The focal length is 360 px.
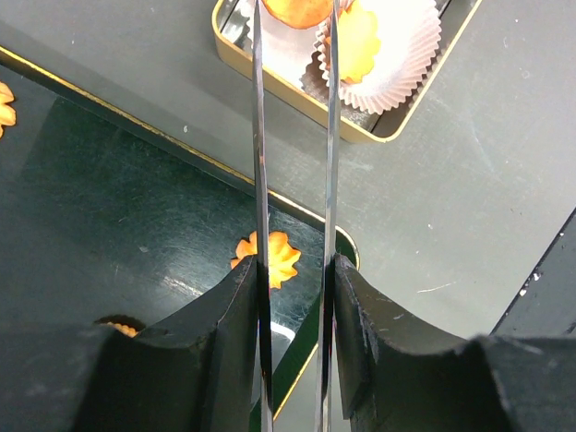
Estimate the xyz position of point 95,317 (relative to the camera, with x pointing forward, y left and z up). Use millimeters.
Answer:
(238, 127, -67)

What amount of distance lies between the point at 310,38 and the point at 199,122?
0.08m

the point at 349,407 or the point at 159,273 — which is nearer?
the point at 349,407

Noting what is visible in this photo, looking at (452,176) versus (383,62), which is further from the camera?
(452,176)

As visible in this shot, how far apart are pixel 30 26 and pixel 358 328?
243 mm

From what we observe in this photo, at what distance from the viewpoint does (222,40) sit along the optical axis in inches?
6.94

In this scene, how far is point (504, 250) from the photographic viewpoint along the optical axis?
0.28 m

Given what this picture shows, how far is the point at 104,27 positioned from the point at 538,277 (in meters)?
0.36

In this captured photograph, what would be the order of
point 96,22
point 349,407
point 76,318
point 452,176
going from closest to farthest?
point 349,407 → point 96,22 → point 76,318 → point 452,176

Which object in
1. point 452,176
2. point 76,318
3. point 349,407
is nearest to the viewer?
point 349,407

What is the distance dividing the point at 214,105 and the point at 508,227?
23.6 centimetres

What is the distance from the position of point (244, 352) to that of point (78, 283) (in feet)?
0.58

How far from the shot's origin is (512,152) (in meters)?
0.26

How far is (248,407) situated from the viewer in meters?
0.12

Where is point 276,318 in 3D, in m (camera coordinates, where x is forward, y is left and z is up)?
(0.257, 0.008, -0.073)

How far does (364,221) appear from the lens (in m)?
0.26

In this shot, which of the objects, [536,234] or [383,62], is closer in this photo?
[383,62]

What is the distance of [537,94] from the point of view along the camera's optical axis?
0.26m

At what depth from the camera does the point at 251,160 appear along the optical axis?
23.8 cm

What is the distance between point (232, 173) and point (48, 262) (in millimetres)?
131

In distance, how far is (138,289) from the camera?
23.9 cm

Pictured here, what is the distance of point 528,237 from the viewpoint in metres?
0.28

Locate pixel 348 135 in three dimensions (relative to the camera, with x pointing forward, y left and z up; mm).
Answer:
(221, -37, 50)
